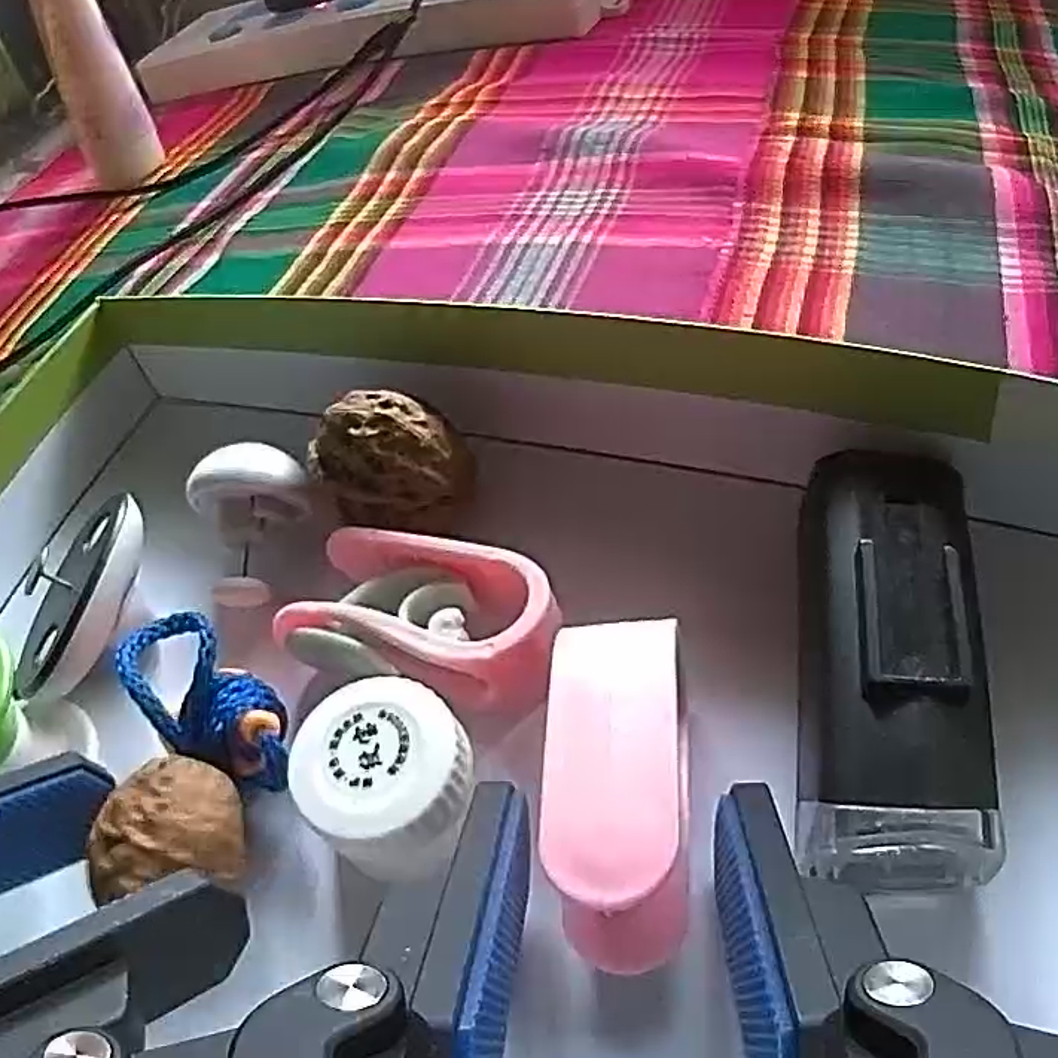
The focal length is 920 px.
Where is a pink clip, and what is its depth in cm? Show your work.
Pixel: (615, 709)
Opposite edges: (612, 624), (612, 972)
Apparent size = 972 − 624 = 348 px
Actual size ≈ 4.8 cm
Distance from the camera = focal length × actual size ÷ apparent size = 920 × 4.8 ÷ 348 = 12.7 cm
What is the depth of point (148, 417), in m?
0.216
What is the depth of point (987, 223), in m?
0.208
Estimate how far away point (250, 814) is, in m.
0.144
